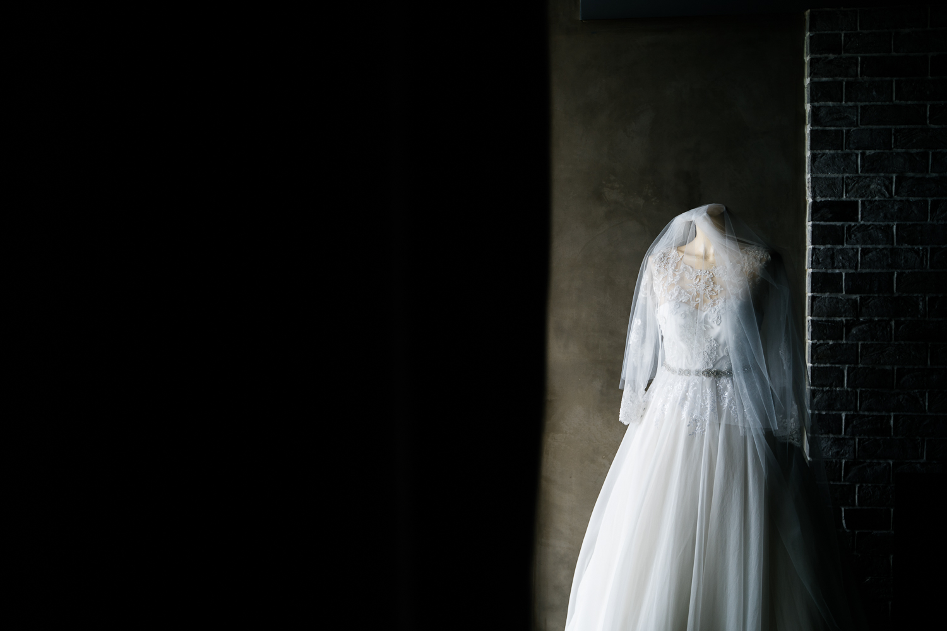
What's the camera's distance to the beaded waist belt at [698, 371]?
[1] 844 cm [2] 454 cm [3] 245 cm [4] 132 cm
3
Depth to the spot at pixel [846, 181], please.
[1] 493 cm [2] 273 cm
2
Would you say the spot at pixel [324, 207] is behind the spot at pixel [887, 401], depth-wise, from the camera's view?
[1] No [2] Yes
1
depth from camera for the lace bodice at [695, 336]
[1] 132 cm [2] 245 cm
2
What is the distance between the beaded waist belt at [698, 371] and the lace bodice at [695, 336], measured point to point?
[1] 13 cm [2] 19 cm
1
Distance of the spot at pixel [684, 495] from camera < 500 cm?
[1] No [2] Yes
2
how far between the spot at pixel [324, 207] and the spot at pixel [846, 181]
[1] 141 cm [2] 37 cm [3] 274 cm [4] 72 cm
3
